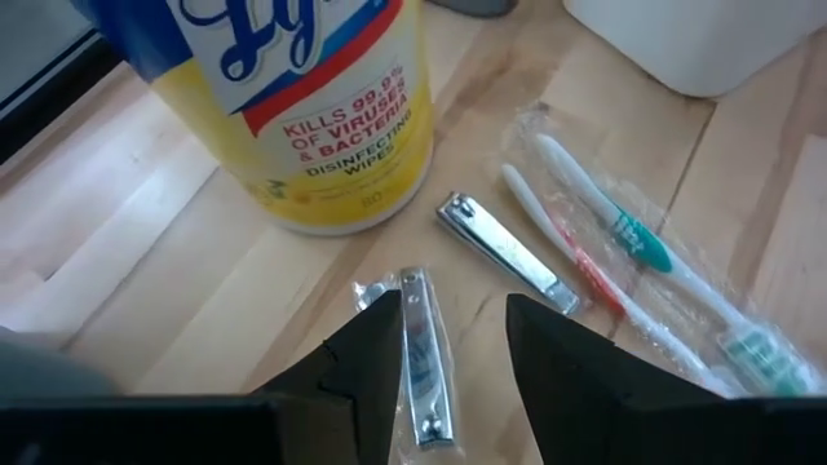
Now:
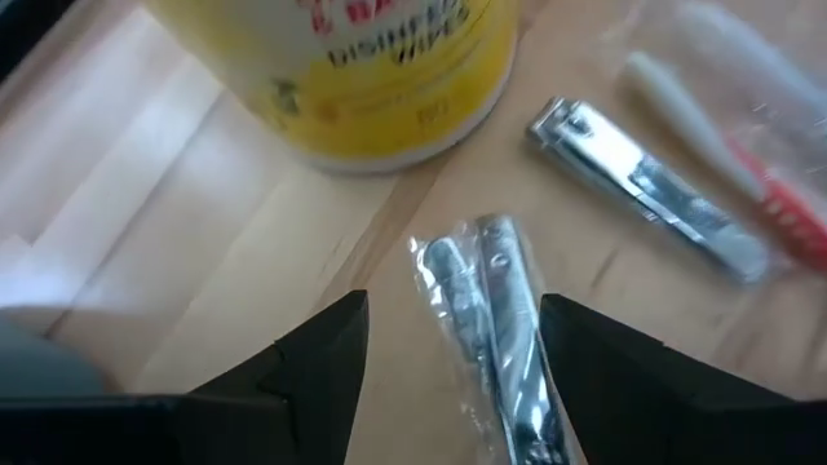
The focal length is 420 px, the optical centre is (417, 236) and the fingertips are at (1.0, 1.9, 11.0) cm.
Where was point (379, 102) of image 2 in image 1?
[336, 194]
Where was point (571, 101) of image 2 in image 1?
[464, 195]
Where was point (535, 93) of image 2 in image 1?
[443, 186]
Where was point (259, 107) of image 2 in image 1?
[254, 190]
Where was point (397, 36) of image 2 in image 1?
[348, 161]
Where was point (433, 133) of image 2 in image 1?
[372, 212]
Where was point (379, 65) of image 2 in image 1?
[338, 175]
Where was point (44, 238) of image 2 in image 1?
[58, 275]
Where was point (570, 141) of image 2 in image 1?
[462, 221]
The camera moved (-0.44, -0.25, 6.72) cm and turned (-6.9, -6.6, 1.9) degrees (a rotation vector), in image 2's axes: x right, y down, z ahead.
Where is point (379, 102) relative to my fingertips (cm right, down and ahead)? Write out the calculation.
Same point in image 1: (336, 194)
Lens distortion: small
With the camera's turn undone = (336, 194) rotated by (6.9, 6.6, -1.9) degrees = (382, 145)
Shift in y = 145 - 102 = 43 px
Pixels from centre = 145 - 236 = -91 px
Depth = (focal length * move down - pixels from centre * move ahead) / shift = (420 * (-0.25) - (-91) * 6.72) / 43 = (-105 - (-611.52)) / 43 = 506.52 / 43 = 11.8 cm
Right of the camera = (x - centre x) * depth / focal length = (379 - 417) * 11.8 / 420 = -1.1 cm
Down from the camera = (y - centre y) * depth / focal length = (102 - 236) * 11.8 / 420 = -3.8 cm
From the fingertips = (right, down, depth) - fingertips = (-1.1, -3.8, 11.8) - (1.0, 1.9, 11.0) = (-2.1, -5.7, 0.8) cm
Would the fingertips close on that exact spot? no
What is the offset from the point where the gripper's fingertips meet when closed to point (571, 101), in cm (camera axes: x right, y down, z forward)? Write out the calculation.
Same point in image 1: (464, 195)
Lens distortion: small
With the camera's turn undone = (464, 195) rotated by (6.9, 6.6, -1.9) degrees = (513, 139)
Shift in x = 513 - 571 = -58 px
Pixels from centre = 513 - 417 = 96 px
Depth = (focal length * move right - pixels from centre * move ahead) / shift = (420 * (-0.44) - 96 * 6.72) / (-58) = (-184.8 - 645.12) / (-58) = -829.92 / (-58) = 14.3 cm
Right of the camera = (x - centre x) * depth / focal length = (571 - 417) * 14.3 / 420 = 5.2 cm
Down from the camera = (y - centre y) * depth / focal length = (101 - 236) * 14.3 / 420 = -4.6 cm
From the fingertips = (right, down, depth) - fingertips = (5.2, -4.6, 14.3) - (1.0, 1.9, 11.0) = (4.2, -6.5, 3.3) cm
Would the fingertips close on that exact spot? no
